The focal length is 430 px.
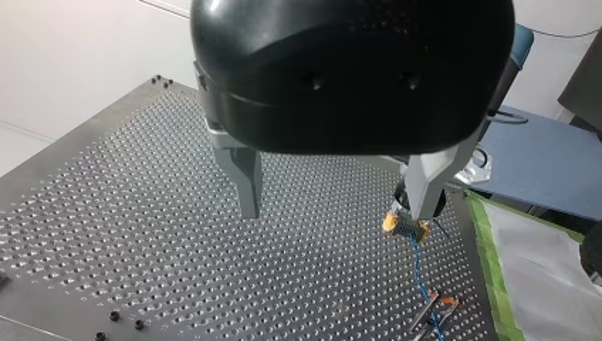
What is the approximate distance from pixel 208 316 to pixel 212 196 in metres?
0.25

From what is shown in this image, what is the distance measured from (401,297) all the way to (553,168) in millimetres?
823

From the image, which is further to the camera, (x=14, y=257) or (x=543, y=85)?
(x=543, y=85)

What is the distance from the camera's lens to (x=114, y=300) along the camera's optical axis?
519 millimetres

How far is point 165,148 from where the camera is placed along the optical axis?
81.5 cm

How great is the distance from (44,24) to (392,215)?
1.46 meters

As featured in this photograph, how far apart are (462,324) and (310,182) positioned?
38.2 centimetres

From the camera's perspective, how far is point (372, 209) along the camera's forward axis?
0.87 m

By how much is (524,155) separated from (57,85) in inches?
64.61

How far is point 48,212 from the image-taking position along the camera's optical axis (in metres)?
0.60

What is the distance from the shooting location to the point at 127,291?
1.753 feet

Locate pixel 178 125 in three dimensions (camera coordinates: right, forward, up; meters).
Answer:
(-0.265, 0.897, 0.121)

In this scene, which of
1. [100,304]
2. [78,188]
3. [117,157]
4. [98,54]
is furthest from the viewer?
[98,54]

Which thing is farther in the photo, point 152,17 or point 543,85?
point 543,85

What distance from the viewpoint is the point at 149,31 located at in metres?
1.47

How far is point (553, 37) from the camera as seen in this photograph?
1.50 m

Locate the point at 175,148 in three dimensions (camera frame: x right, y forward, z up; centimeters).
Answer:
(-25.0, 82.6, 6.8)

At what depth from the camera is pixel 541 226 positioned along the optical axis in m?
1.06

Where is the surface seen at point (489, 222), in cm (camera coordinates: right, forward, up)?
(41.7, 98.5, -8.7)

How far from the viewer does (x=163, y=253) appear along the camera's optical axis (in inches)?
23.75

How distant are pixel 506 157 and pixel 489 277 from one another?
21.73 inches

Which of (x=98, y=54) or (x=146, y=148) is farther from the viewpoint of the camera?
(x=98, y=54)

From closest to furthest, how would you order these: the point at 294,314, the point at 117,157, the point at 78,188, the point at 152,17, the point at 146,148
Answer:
the point at 294,314, the point at 78,188, the point at 117,157, the point at 146,148, the point at 152,17
